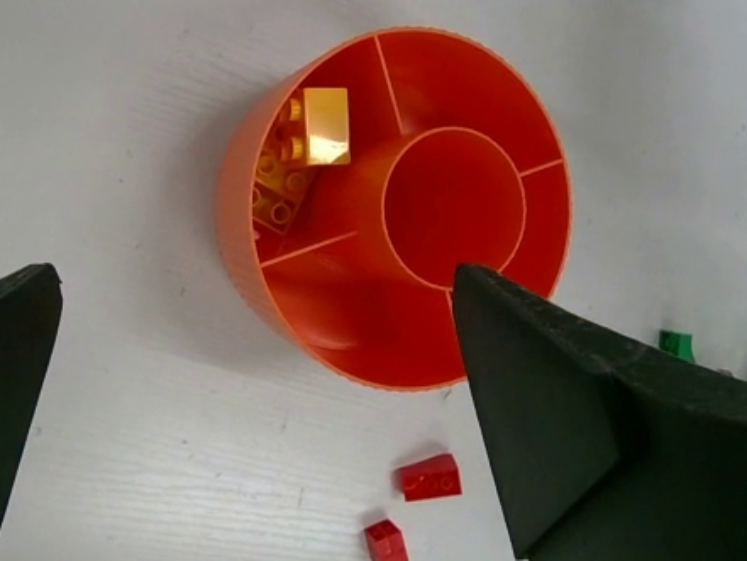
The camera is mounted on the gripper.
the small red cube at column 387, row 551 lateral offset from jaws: Right by 6 cm.
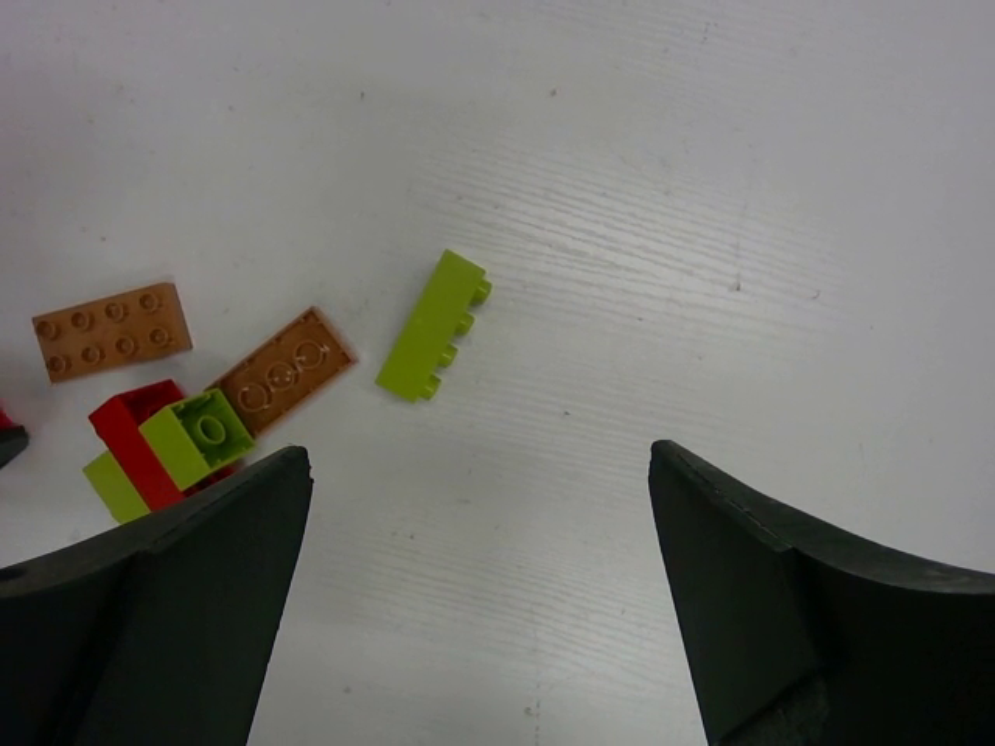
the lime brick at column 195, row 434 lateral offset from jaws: Left by 12 cm.
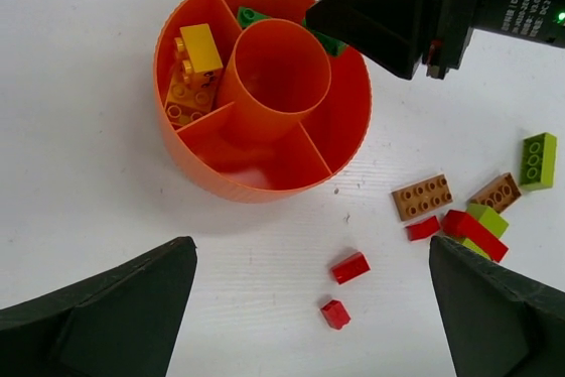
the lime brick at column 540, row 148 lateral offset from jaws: Right by 26 cm.
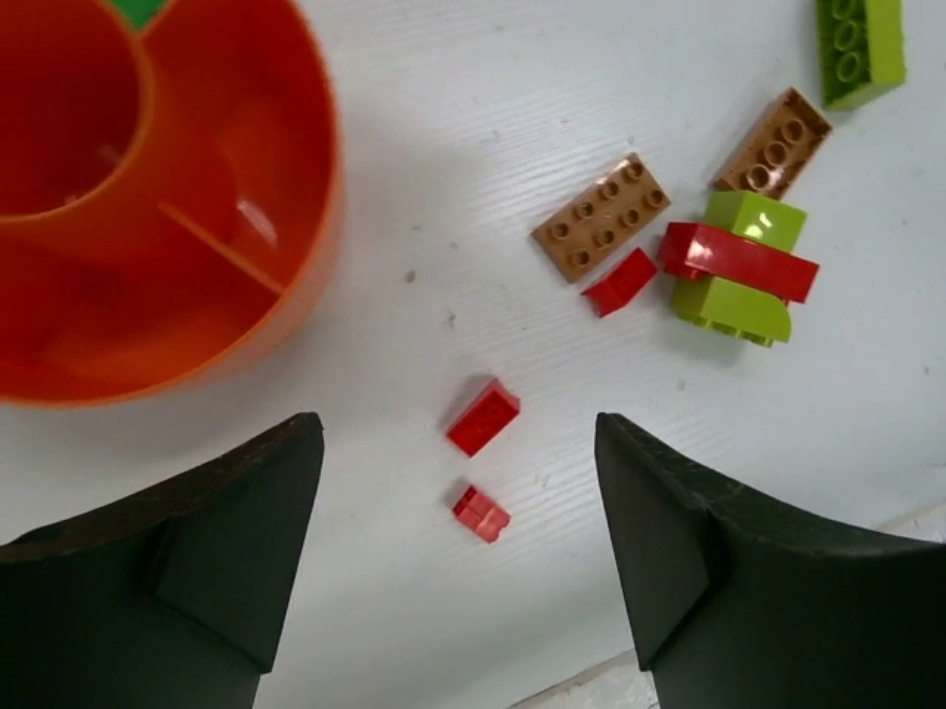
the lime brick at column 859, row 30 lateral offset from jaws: Right by 20 cm.
